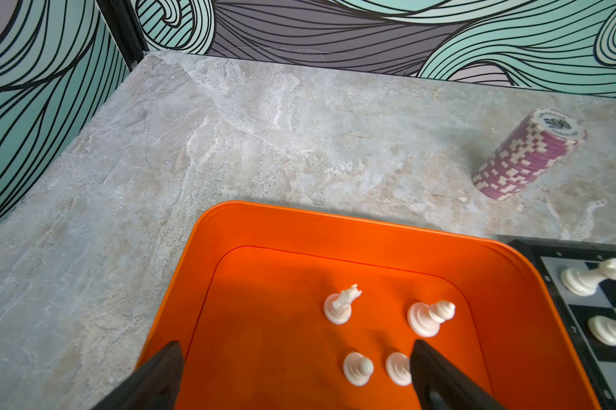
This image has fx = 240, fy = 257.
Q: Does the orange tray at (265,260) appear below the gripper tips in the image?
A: No.
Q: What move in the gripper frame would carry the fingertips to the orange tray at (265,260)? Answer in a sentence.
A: The gripper should go 22mm left, 20mm down and 83mm forward.
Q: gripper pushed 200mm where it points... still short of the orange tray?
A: No.
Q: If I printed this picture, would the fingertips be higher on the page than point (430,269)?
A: No.
